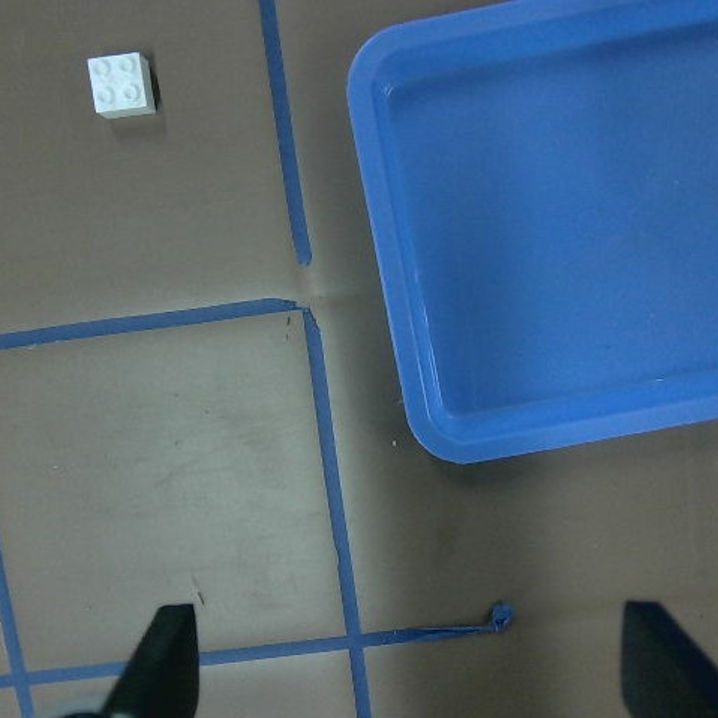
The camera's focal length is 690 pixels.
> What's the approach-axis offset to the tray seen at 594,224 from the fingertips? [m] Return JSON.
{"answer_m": 0.301}
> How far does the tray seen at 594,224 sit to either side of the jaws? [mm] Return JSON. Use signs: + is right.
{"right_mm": 136}
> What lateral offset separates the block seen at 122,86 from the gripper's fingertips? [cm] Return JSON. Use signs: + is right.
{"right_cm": -15.8}
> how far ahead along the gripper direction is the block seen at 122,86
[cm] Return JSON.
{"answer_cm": 28.3}
